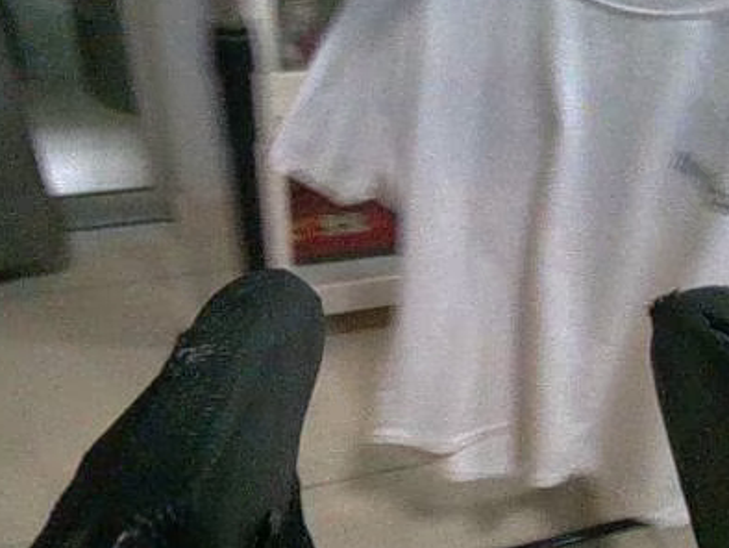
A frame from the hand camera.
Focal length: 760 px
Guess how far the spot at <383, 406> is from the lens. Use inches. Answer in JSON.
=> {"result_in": 27.2}
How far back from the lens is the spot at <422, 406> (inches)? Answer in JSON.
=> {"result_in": 27.0}
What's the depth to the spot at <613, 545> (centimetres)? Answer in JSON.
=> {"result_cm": 93.5}
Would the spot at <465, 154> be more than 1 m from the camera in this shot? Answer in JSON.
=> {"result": false}
